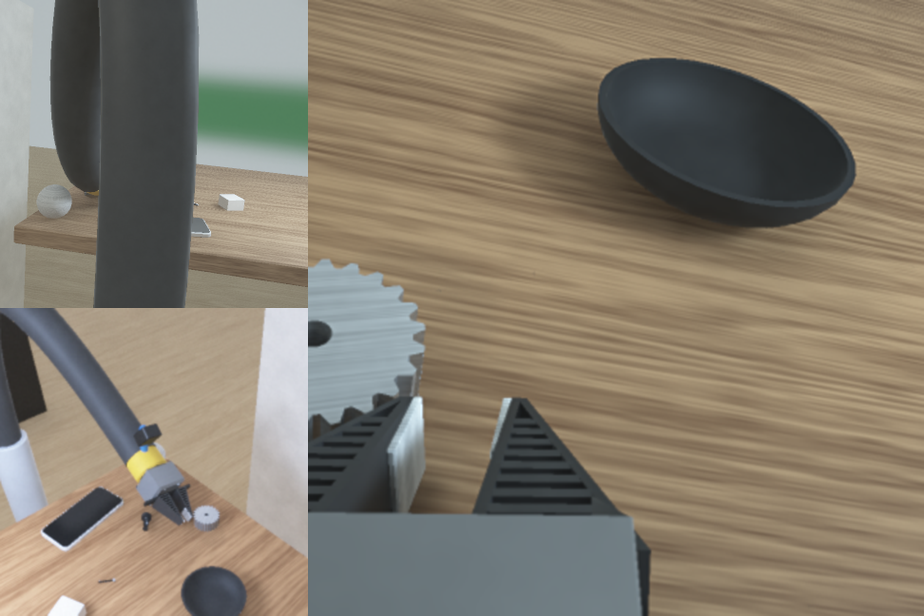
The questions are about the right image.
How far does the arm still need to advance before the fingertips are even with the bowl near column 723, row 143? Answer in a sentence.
For the fingertips to be even with the bowl near column 723, row 143, the arm must advance 16.0 centimetres.
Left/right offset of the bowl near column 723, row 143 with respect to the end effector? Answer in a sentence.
Relative to the jaws, the side-to-side position of the bowl near column 723, row 143 is 7.9 centimetres to the right.
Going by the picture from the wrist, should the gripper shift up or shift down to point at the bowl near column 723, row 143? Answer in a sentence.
In the camera picture, the vertical way to aim at the bowl near column 723, row 143 is up.
